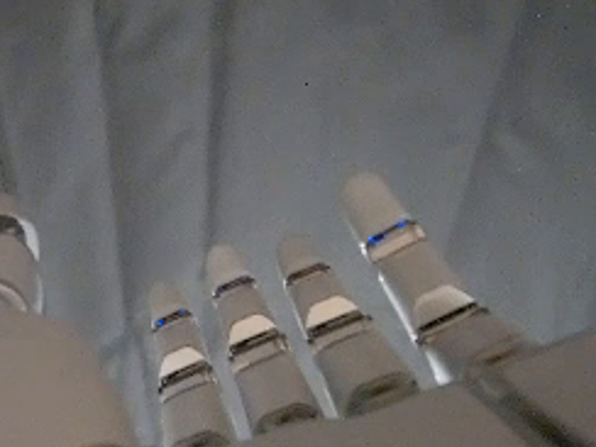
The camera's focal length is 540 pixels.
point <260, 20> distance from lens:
42 centimeters.
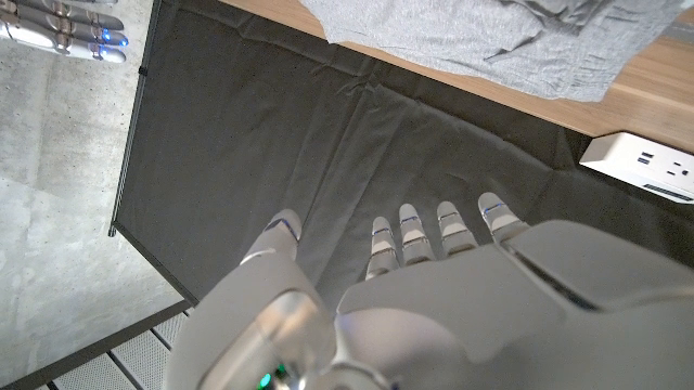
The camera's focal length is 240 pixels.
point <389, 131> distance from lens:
54 centimeters.
